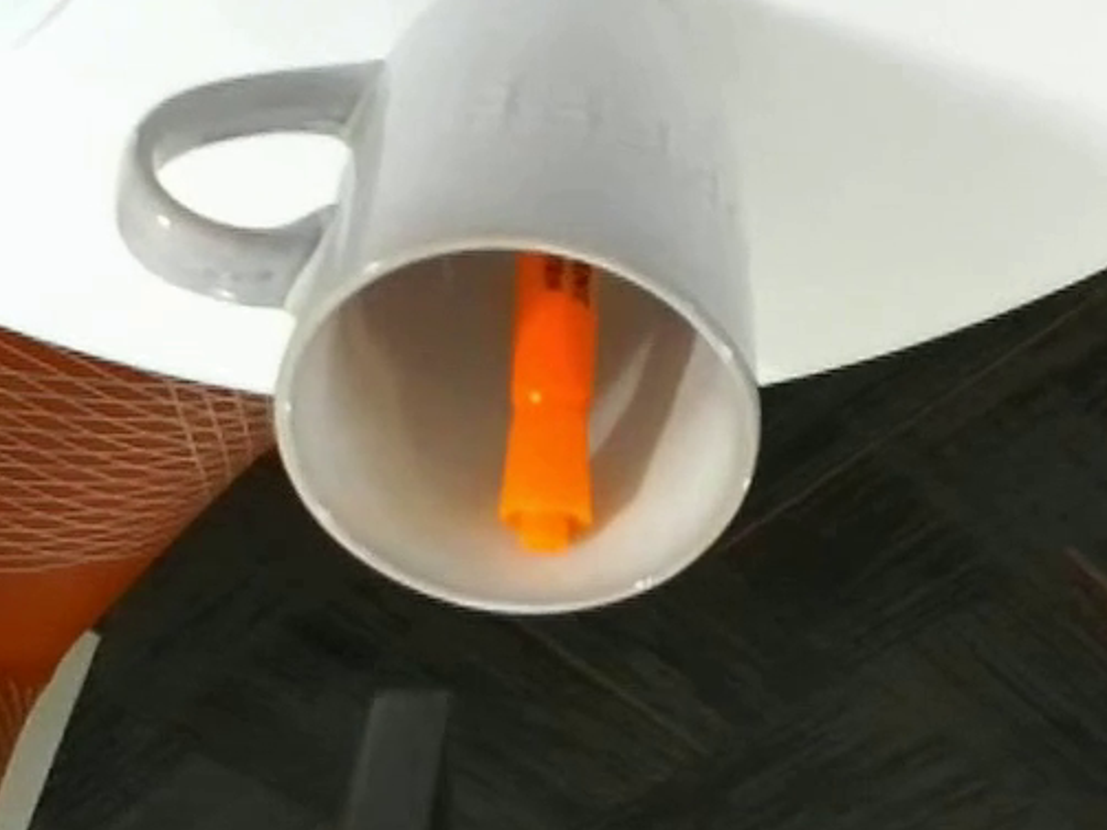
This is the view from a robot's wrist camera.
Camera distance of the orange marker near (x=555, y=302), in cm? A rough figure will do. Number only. 34
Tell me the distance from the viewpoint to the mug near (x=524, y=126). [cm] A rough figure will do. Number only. 29
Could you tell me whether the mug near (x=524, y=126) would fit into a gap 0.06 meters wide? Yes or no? No
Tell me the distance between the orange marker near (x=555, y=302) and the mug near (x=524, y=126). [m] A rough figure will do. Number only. 0.05
